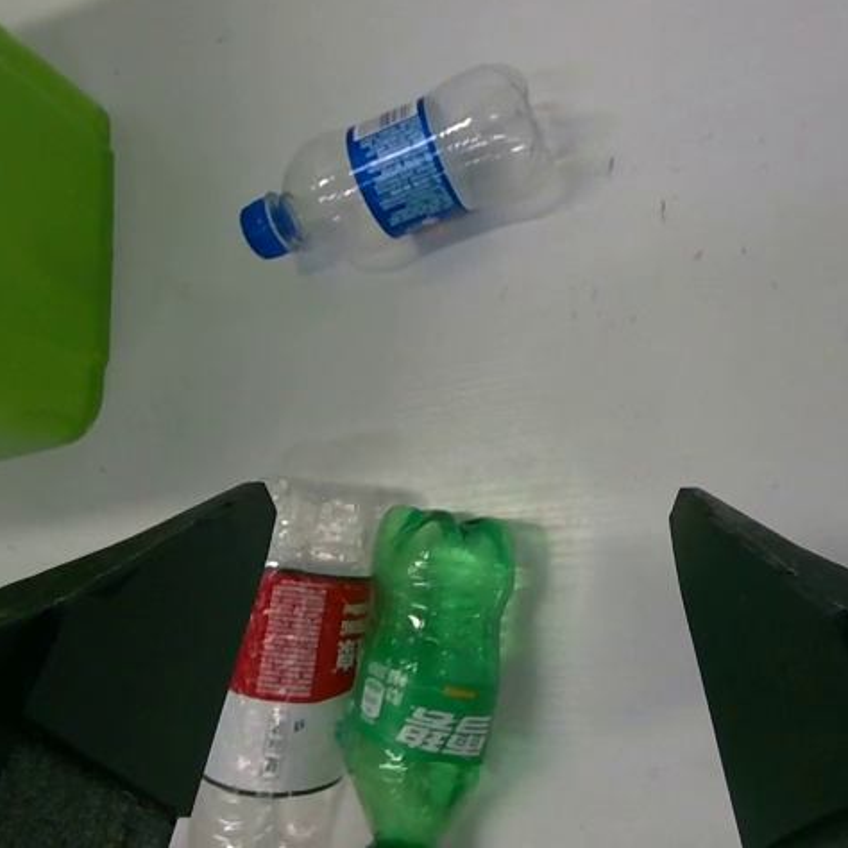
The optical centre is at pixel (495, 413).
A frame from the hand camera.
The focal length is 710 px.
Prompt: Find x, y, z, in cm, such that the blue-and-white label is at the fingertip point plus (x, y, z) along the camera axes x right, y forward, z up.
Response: (-4.0, 16.9, 13.6)

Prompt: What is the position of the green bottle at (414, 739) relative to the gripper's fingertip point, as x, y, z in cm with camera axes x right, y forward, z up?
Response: (-2.5, 11.5, -10.4)

